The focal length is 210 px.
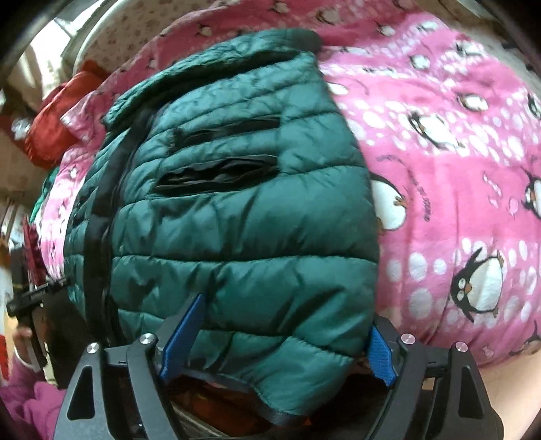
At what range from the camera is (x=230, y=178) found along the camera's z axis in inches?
4.90

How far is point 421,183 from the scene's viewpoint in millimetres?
113

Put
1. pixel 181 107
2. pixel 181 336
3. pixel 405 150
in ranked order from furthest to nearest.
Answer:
pixel 181 107, pixel 405 150, pixel 181 336

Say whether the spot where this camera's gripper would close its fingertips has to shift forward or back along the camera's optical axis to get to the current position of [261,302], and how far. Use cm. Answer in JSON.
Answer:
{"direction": "back", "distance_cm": 2.7}

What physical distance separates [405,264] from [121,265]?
212 millimetres

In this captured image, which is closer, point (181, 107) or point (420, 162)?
point (420, 162)

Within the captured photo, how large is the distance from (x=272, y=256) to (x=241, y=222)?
0.083ft

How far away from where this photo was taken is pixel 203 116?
0.17 m

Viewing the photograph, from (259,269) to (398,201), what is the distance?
0.306 feet

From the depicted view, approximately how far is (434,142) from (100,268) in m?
0.34

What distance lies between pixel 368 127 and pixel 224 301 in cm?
16.3

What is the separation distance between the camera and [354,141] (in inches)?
4.25

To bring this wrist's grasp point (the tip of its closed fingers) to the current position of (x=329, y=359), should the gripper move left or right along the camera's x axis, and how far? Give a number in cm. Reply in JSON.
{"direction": "right", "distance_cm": 2.5}

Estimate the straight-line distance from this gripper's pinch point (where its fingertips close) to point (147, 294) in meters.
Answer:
0.10

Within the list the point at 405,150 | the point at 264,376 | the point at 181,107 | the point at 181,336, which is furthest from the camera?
the point at 181,107

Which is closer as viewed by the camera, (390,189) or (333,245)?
(333,245)

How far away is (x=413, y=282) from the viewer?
101mm

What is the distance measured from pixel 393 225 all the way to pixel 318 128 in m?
0.07

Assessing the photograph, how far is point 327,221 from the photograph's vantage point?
9.5 cm

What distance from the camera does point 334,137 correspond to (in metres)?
0.11

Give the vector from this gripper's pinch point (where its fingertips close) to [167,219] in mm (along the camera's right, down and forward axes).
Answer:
(-75, -51, 4)

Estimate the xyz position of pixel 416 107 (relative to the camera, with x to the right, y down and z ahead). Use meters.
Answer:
(0.141, -0.130, 0.137)

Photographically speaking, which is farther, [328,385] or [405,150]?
[405,150]

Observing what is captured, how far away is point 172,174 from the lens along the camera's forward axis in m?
0.14

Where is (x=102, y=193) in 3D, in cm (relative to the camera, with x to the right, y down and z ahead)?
(-20.2, -5.6, 18.4)

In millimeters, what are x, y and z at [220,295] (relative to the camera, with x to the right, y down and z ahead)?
(-29, 31, 111)

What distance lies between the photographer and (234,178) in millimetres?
123
